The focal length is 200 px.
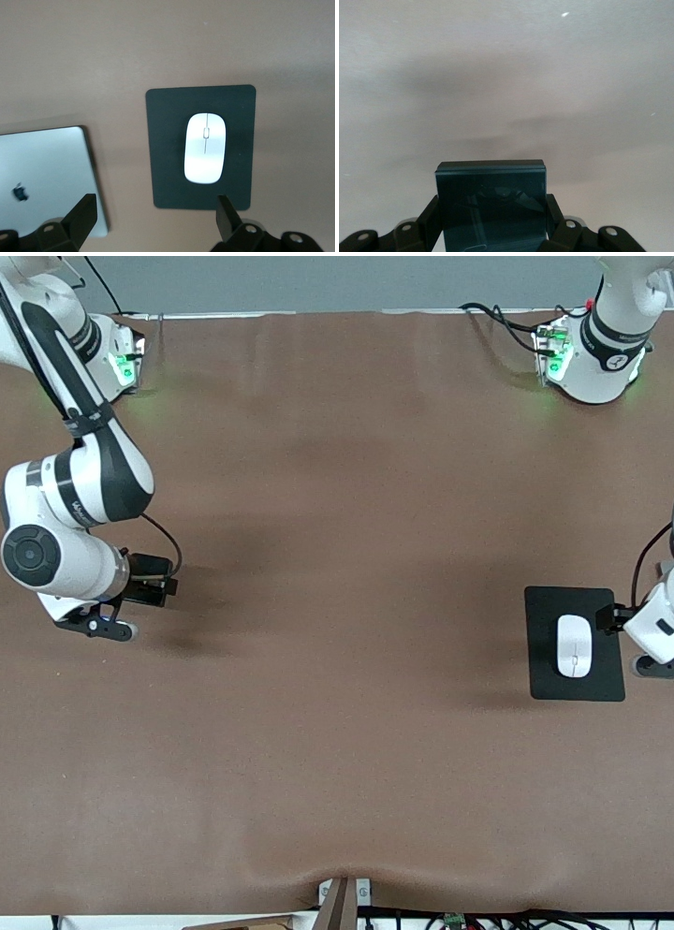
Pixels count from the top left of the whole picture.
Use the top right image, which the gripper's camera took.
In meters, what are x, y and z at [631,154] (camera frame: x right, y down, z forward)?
(0.140, 0.031, 0.227)

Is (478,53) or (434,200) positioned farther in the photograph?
(478,53)

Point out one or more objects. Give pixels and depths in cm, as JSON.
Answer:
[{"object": "black phone", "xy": [491, 202], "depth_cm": 13.4}]

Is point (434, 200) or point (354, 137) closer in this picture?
point (434, 200)

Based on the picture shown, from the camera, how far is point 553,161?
0.23 metres

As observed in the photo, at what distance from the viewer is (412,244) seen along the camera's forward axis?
0.09 metres

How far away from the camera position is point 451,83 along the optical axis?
192 millimetres

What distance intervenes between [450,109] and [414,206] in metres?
0.14

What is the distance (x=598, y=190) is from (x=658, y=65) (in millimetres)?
151

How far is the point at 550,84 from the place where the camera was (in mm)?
195

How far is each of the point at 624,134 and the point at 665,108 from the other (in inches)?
1.86

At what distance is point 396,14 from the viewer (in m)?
0.17

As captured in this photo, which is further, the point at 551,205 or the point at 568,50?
the point at 568,50

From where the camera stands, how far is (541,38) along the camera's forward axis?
178mm

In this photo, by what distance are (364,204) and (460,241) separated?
17.9 centimetres

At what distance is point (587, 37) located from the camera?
7.03 inches

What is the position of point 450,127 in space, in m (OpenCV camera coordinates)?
(-0.059, 0.000, 0.209)

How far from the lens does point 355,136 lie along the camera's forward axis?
0.21 metres
